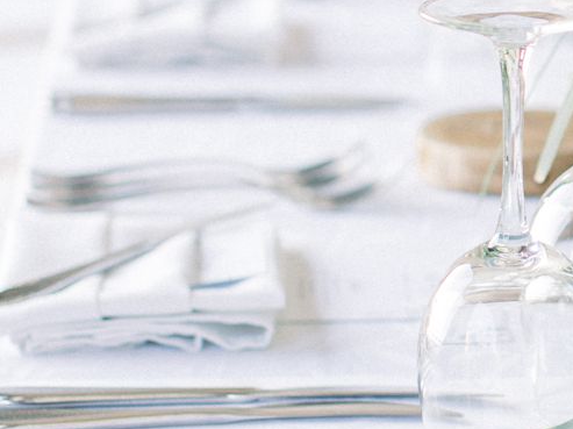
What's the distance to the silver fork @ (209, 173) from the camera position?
1.63 meters
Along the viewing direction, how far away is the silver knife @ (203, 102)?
1.79 meters
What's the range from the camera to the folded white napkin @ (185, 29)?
1.88 meters
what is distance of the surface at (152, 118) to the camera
1.78 meters
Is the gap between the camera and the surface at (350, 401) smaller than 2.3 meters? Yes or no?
yes
